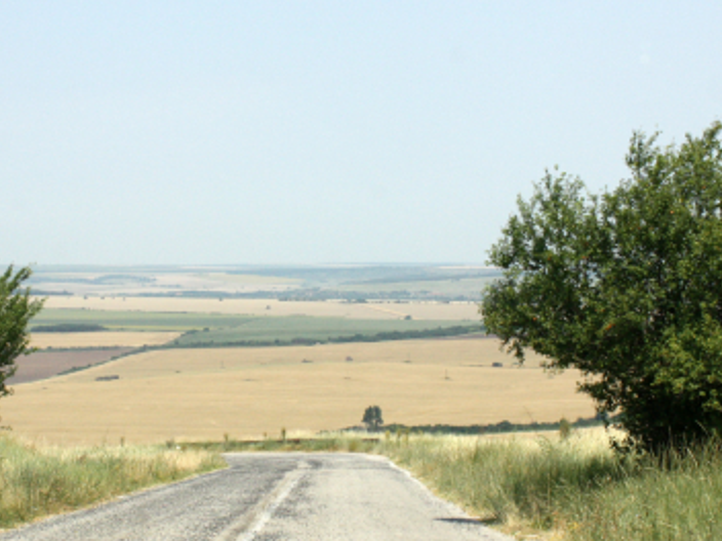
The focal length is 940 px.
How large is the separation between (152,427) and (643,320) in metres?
61.7

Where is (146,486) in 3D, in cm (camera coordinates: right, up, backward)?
(-585, -588, -2554)

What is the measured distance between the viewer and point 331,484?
25.9 meters

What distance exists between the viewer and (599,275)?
16034 mm

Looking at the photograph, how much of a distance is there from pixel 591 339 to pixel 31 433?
5392 centimetres

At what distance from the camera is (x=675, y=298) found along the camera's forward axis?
50.7 feet

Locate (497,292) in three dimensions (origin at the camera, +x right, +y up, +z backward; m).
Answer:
(2.44, -0.38, -17.09)

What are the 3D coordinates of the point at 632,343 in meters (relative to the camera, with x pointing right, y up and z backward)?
(4.35, -1.16, -15.40)

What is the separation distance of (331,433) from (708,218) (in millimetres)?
53879

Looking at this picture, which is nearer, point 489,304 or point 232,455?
point 489,304

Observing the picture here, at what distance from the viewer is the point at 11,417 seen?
2906 inches

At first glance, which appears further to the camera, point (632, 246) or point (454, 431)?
point (454, 431)

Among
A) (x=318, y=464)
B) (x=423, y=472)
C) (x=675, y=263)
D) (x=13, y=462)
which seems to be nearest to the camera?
(x=675, y=263)

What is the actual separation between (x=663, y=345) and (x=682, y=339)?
287 mm

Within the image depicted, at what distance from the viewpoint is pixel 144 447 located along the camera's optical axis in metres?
48.5

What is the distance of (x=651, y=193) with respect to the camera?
50.6 feet

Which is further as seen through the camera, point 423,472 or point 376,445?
point 376,445

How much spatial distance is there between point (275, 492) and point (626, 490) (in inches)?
436

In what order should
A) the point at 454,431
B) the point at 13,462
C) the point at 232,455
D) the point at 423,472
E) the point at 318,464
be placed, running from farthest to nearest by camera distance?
the point at 454,431
the point at 232,455
the point at 318,464
the point at 423,472
the point at 13,462

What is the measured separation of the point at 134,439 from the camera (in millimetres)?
62682

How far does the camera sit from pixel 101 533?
1315 cm

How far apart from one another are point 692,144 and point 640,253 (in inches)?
80.0

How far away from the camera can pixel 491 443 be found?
31.2 meters
